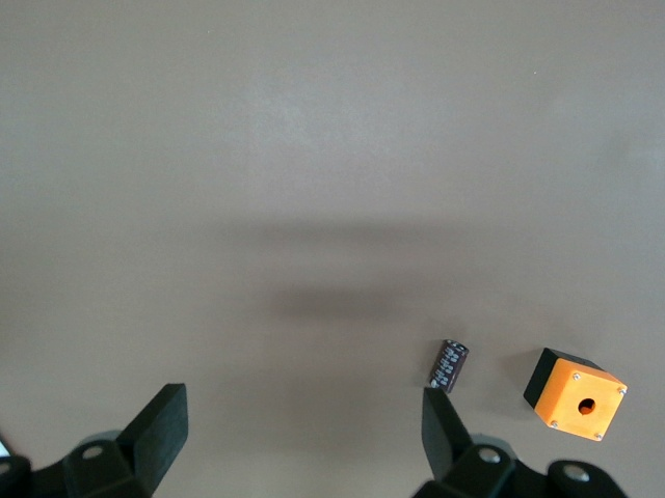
Camera-to-cylinder range in cm? The distance between the lens and the cylinder is 49.9 centimeters.
Estimate the left/right move needed to align the gripper with the cylinder. Report lengths in cm. Taken left-right from the claw, the cylinder is located 15.6 centimeters right.
